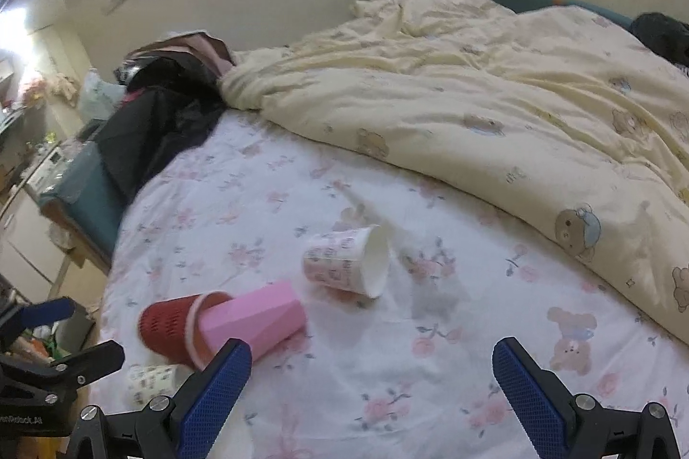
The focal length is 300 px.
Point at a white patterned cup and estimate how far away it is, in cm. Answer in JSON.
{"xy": [350, 259], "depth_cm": 26.6}
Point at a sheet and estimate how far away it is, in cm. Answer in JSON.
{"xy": [392, 449], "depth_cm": 20.7}
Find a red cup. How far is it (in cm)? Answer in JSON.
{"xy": [166, 324], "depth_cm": 23.5}
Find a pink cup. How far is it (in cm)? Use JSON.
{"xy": [262, 317], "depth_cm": 25.3}
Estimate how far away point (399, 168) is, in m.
0.396
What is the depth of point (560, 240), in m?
0.253
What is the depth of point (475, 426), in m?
0.201
